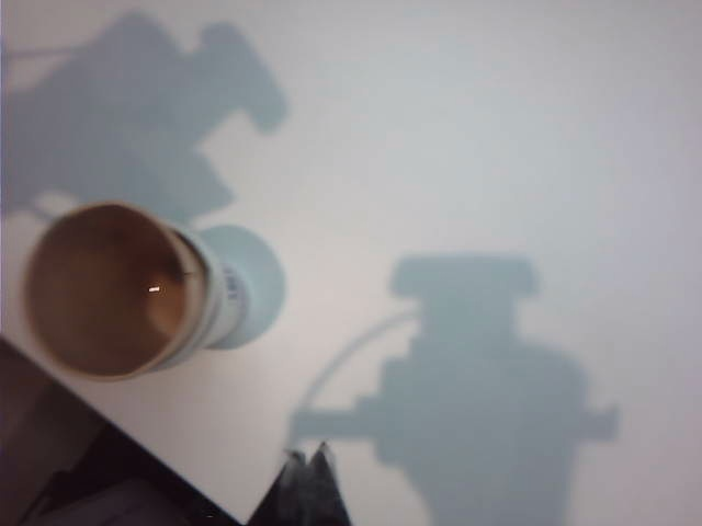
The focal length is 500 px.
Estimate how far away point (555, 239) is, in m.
0.326
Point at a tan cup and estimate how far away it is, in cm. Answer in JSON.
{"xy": [125, 295], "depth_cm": 27.6}
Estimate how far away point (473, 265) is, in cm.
32.7
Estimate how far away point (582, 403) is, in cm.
31.3
